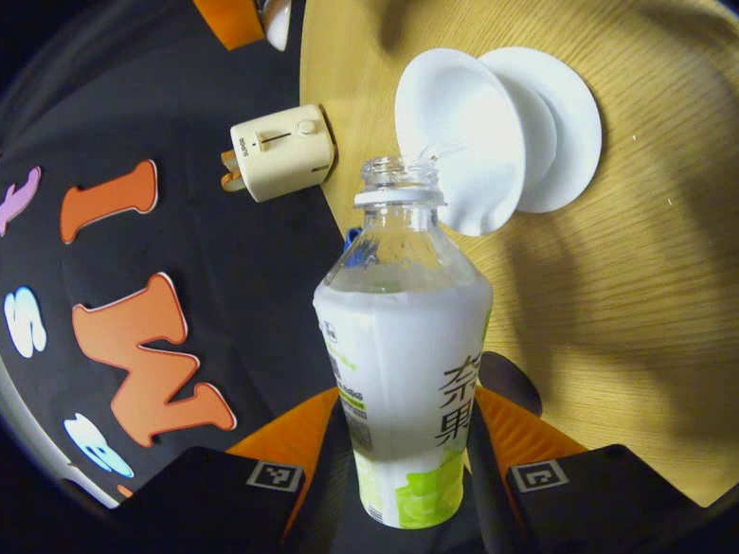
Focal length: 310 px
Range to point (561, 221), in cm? Around 12.5 cm
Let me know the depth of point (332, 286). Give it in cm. Around 8.9 cm
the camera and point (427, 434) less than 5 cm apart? No
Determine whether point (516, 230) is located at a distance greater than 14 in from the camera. No
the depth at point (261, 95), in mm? Around 570 mm
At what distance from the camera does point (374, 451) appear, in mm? Around 99 mm
